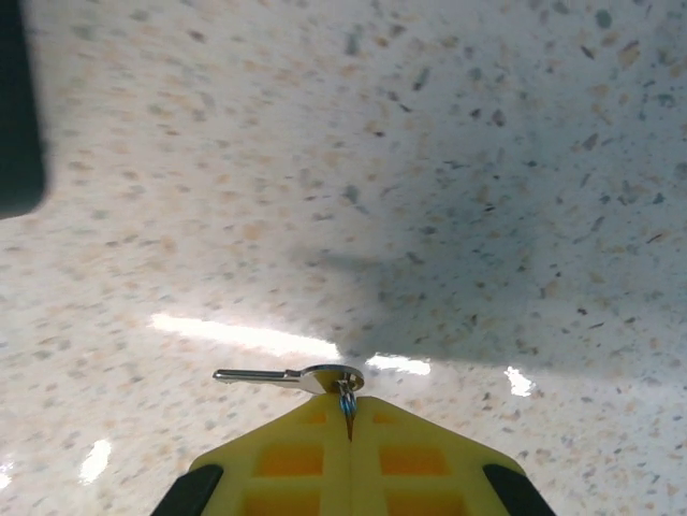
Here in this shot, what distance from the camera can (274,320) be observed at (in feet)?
0.36

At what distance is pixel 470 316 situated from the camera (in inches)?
4.00

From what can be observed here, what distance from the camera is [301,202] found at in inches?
3.93

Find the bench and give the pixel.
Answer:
(429, 161)

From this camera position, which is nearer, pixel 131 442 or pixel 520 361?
pixel 520 361

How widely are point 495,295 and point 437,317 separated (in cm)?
1.5

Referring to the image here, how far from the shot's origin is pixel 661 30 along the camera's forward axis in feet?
0.25

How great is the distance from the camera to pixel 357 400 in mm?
87

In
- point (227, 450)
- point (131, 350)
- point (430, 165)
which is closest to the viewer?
point (227, 450)

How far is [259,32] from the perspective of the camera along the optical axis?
0.294ft

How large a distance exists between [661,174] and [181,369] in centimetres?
12.8

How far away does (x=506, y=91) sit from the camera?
0.09m

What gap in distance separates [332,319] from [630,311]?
0.229 ft

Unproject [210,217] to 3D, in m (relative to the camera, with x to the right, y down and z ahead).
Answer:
(-0.034, -0.011, 0.105)

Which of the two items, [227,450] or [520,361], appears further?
[520,361]

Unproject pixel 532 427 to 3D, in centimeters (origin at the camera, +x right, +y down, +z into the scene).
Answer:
(4.9, 4.3, 10.8)

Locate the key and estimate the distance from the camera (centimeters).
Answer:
(281, 376), 11.4 centimeters

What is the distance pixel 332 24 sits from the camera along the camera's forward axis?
0.284ft

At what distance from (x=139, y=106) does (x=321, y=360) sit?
0.08 m
